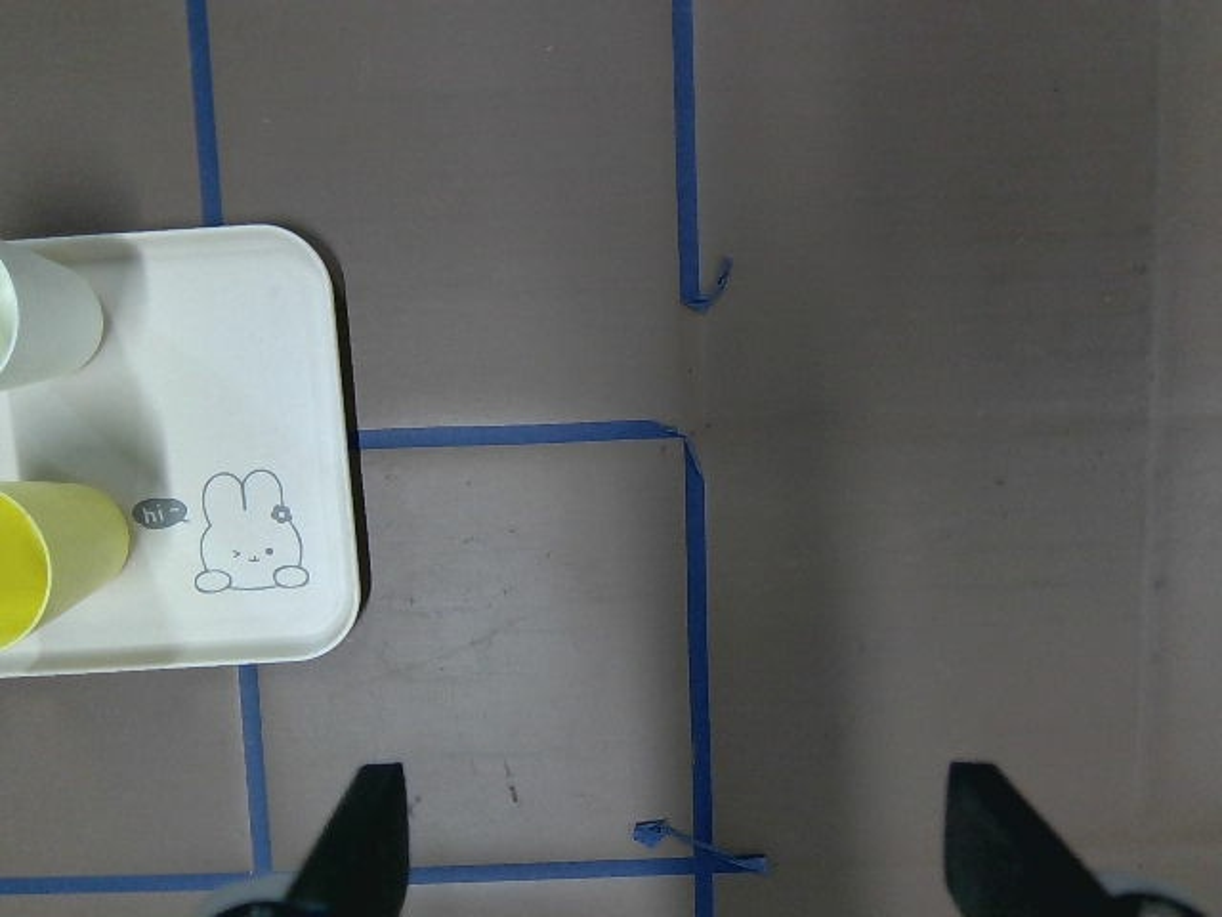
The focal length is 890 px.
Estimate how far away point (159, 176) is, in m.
0.444
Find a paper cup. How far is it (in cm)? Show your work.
Pixel: (48, 304)
Edges: (51, 260), (51, 377)
Span in pixels = 377 - 260 = 117 px
True span ≈ 5.4 cm
Depth = focal length × true span / span in pixels = 890 × 5.4 / 117 = 41.1 cm
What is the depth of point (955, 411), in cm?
45.9
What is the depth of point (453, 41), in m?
0.438
